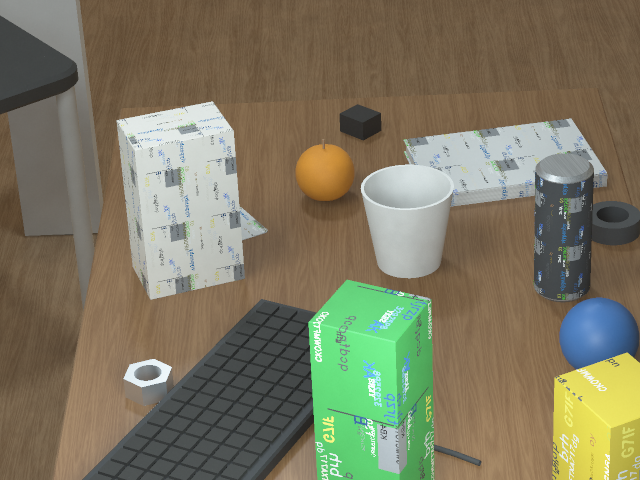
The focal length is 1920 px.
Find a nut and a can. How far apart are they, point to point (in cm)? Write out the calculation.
Nut: at (148, 382), depth ≈ 167.9 cm
Can: at (563, 227), depth ≈ 175.2 cm
Difference across the image ≈ 39.6 cm
Depth difference = 175.2 − 167.9 = 7.3 cm
Distance = √(difference across the image² + depth difference²) = √(39.6² + 7.3²) = 40.3 cm
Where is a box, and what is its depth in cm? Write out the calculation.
Position in the image: (182, 199)
Edges: (173, 109), (193, 289)
Size in the image = √((193 − 173)² + (289 − 109)²) = 181 px
Actual size ≈ 17.4 cm
Distance = focal length × actual size ÷ size in the image = 1920 × 17.4 ÷ 181 = 184.6 cm
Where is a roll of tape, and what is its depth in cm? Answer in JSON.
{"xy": [615, 223], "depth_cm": 188.1}
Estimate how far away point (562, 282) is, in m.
1.782
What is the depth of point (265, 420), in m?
1.629
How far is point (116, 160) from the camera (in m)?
2.082
